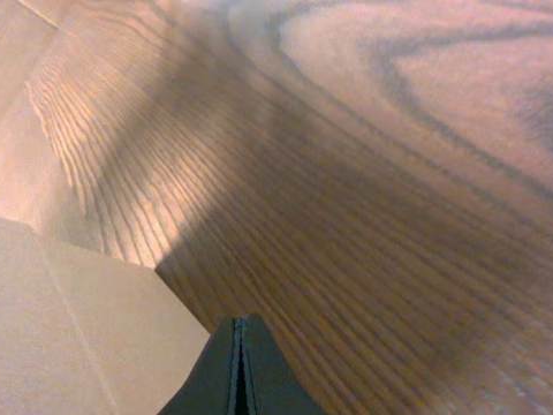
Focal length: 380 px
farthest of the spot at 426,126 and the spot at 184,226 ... the spot at 184,226
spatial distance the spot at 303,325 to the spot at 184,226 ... 12.6 centimeters
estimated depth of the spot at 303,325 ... 20.2 centimeters
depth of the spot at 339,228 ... 21.0 centimeters
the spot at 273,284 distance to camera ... 22.1 centimeters
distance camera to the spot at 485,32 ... 20.2 centimeters
